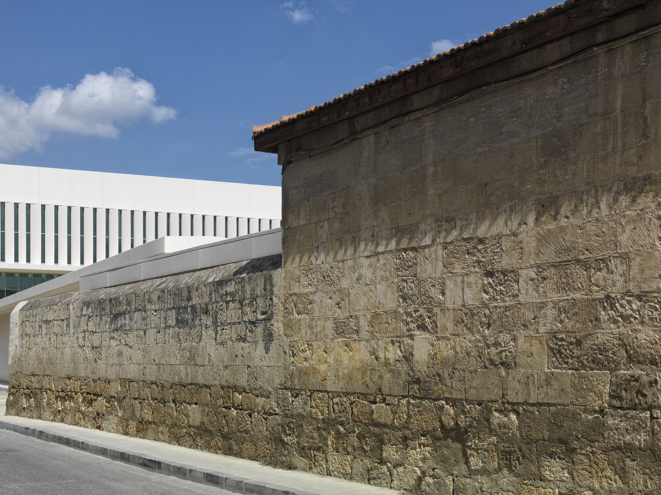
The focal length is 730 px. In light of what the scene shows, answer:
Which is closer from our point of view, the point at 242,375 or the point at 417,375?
the point at 417,375

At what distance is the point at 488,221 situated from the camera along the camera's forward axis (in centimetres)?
708

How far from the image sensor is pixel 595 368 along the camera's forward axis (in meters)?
6.11

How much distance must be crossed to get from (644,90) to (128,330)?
9.91 m

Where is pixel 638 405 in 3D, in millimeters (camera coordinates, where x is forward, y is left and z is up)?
(5798, -2417, -1239)

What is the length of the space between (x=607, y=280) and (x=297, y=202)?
14.9ft

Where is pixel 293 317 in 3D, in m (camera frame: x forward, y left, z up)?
(9.38, 0.48, -0.90)

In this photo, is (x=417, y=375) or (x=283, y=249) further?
(x=283, y=249)

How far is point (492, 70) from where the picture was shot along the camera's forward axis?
23.4 feet

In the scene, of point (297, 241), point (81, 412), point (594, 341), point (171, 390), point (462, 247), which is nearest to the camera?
point (594, 341)

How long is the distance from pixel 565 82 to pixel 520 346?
241cm

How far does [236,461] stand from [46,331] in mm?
7873

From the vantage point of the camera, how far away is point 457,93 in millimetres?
7502

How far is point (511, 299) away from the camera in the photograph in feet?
22.3

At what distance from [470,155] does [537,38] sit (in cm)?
127

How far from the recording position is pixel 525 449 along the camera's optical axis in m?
6.57

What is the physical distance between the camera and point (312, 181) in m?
9.36

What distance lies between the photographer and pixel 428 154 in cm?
776

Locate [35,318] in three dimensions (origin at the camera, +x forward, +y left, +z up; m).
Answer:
(16.59, 6.85, -1.65)

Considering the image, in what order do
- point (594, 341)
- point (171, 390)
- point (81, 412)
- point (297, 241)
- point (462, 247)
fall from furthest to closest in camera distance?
point (81, 412) → point (171, 390) → point (297, 241) → point (462, 247) → point (594, 341)

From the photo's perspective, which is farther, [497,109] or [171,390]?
[171,390]

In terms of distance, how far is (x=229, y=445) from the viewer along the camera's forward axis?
1047 cm

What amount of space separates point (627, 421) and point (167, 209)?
4664 cm
